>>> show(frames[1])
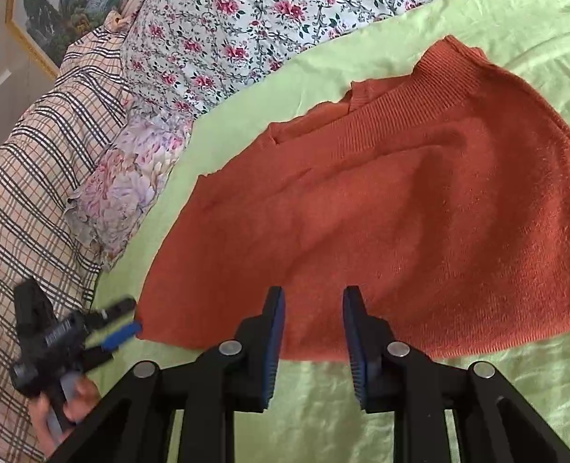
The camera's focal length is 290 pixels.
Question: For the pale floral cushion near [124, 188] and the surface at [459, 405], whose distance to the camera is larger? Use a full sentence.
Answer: Checking the pale floral cushion near [124, 188] against the surface at [459, 405], the farther from the camera turns out to be the pale floral cushion near [124, 188].

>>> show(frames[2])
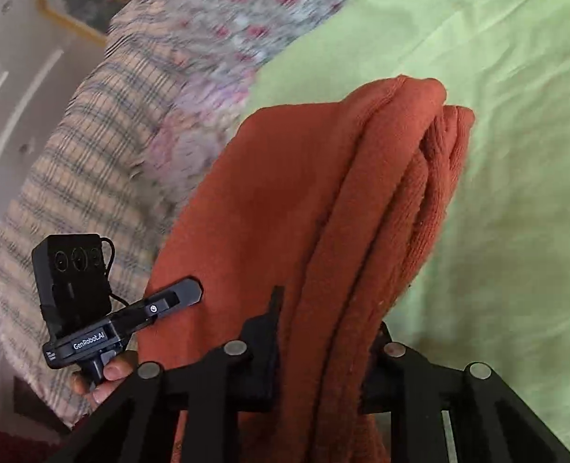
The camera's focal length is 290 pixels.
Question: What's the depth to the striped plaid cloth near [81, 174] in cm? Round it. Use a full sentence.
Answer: The distance between the lens and the striped plaid cloth near [81, 174] is 61 centimetres.

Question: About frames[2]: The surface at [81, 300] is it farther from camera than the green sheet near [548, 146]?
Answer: Yes.

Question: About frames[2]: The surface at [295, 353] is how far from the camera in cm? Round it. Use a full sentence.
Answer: The depth of the surface at [295, 353] is 8 centimetres.

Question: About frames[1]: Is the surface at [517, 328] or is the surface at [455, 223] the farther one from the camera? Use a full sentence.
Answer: Between the surface at [455, 223] and the surface at [517, 328], the one that lies farther from the camera is the surface at [455, 223].

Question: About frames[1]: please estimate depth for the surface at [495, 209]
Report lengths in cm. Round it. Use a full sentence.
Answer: The z-distance from the camera to the surface at [495, 209] is 13 centimetres.

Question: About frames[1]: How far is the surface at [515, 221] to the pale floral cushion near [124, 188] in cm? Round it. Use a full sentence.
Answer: The estimated distance from the pale floral cushion near [124, 188] to the surface at [515, 221] is 80 centimetres.

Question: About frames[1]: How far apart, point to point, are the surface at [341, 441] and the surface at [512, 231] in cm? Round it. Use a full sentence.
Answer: The straight-line distance between the surface at [341, 441] and the surface at [512, 231] is 16 centimetres.

